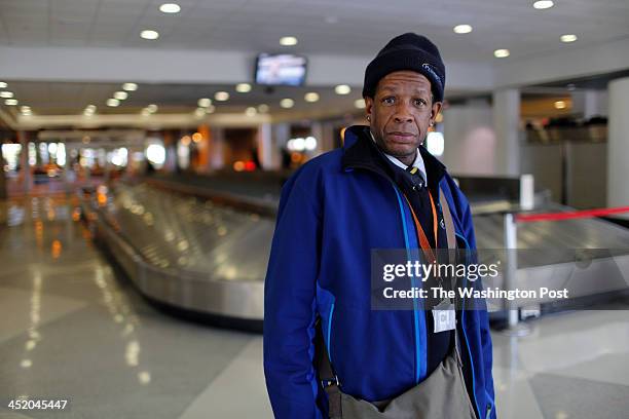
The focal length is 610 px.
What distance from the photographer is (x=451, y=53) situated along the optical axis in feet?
41.1

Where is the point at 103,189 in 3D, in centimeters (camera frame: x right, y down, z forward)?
(-600, -57, 1728)

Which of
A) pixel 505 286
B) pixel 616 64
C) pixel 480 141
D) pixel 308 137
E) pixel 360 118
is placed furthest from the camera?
pixel 308 137

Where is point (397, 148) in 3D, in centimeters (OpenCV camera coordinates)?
(21, -16, 157)

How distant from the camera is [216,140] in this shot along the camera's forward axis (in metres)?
33.1

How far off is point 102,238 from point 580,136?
10811mm

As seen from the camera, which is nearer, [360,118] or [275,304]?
[275,304]

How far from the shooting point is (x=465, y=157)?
17.0 metres

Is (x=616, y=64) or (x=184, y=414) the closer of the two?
(x=184, y=414)

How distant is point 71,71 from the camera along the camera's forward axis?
10.7m

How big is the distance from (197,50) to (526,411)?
9532mm

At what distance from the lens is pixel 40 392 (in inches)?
168

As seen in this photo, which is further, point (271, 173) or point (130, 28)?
point (271, 173)

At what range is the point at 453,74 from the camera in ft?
46.0

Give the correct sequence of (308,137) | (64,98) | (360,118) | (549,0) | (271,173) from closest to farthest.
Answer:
(549,0)
(64,98)
(271,173)
(360,118)
(308,137)

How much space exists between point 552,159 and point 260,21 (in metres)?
8.88

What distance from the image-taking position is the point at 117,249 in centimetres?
911

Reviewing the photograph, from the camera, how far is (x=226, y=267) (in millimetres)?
6133

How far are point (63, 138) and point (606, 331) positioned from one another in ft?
34.8

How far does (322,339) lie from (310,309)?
0.38 feet

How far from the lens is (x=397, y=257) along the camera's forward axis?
1521 millimetres

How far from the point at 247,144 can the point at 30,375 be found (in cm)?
2937

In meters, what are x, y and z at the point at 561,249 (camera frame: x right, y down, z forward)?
(1.71, 0.27, 4.21)
